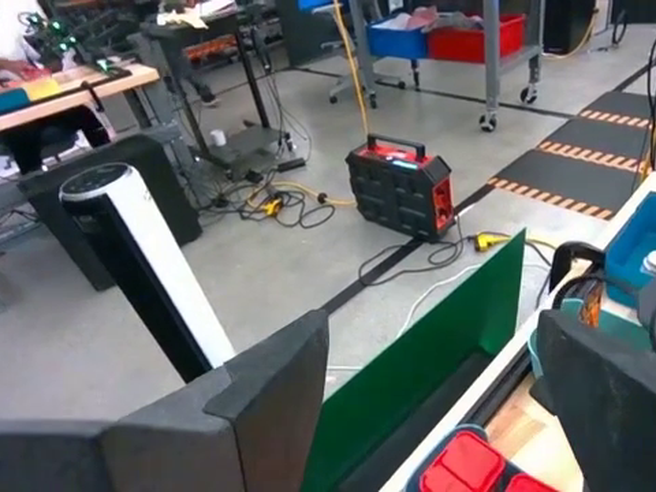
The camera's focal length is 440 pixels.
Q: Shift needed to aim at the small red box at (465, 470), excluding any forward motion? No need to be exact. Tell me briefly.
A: 0.05 metres to the right and 0.24 metres down.
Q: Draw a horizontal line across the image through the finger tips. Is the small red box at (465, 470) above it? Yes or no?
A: No.
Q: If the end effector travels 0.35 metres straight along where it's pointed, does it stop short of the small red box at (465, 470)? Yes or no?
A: no
